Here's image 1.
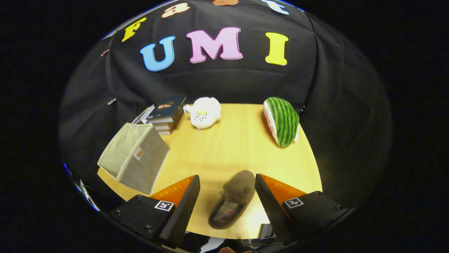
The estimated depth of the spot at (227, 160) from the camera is 0.42 m.
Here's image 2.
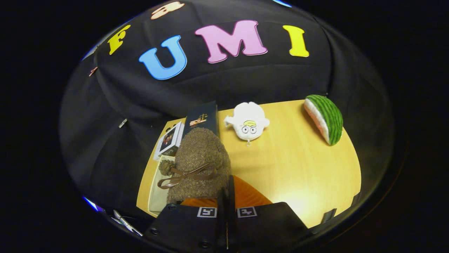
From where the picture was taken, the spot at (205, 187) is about 0.10 m away.
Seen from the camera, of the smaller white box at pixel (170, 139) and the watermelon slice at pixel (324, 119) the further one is the smaller white box.
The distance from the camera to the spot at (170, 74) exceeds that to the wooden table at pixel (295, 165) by 0.25 m.
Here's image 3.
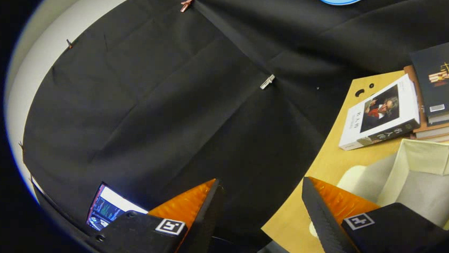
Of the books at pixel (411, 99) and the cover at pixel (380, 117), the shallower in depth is the books.
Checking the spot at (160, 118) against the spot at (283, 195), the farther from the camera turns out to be the spot at (283, 195).
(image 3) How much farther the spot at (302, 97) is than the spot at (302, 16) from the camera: 0.38 m.
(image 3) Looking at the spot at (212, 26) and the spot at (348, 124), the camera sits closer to the spot at (348, 124).
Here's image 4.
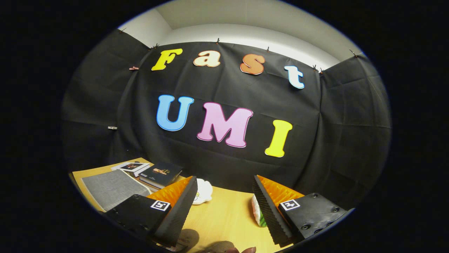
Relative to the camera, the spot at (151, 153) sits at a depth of 0.85 m.
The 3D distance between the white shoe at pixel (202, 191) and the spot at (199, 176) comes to 0.40 m.
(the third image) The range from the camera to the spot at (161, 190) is 0.73 m.
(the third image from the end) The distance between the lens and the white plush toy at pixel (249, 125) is 0.47 m.
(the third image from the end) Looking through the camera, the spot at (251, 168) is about 0.42 m away.
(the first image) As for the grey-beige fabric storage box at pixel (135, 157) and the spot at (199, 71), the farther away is the spot at (199, 71).
